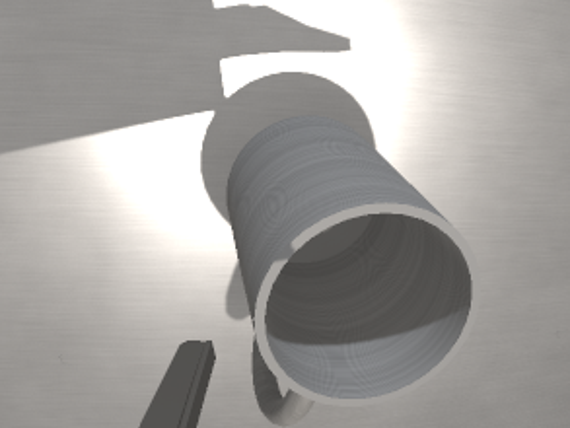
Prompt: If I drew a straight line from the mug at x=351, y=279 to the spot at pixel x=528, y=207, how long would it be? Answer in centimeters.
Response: 10.5 centimetres

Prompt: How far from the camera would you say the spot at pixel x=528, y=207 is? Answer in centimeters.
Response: 30.0 centimetres

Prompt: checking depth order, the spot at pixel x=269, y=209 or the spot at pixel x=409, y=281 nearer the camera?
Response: The spot at pixel x=269, y=209

